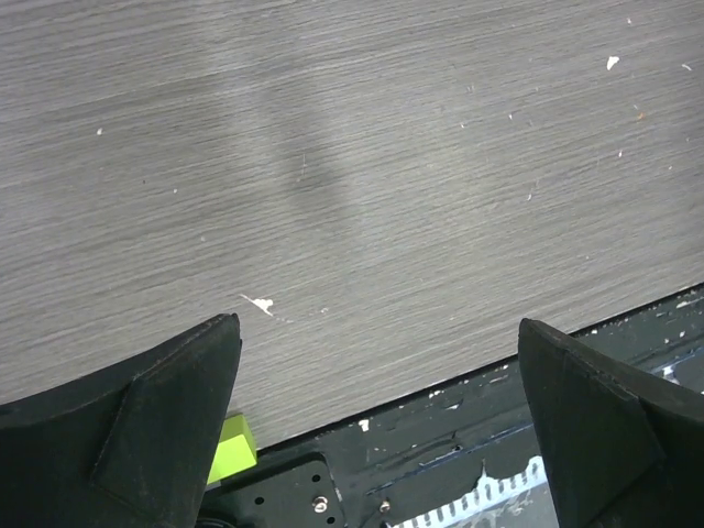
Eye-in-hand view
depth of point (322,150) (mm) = 280
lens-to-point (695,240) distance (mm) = 365
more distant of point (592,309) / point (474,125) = point (592,309)
